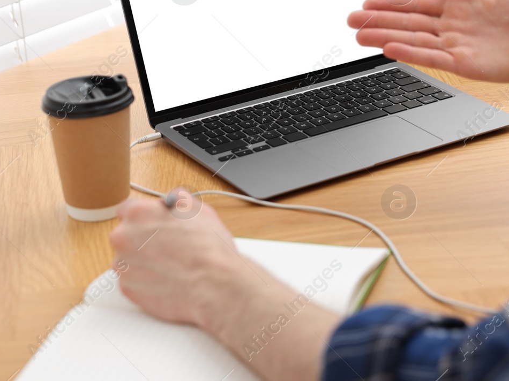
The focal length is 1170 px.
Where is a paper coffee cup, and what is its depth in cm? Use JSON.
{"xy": [91, 143], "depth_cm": 94.1}
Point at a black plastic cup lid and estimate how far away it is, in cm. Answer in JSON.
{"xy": [87, 97], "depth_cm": 93.8}
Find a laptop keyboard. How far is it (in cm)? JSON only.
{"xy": [309, 114], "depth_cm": 109.9}
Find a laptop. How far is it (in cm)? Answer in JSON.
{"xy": [275, 42], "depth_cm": 113.7}
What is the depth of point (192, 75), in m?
1.093
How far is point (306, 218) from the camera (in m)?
0.966
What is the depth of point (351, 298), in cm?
85.5
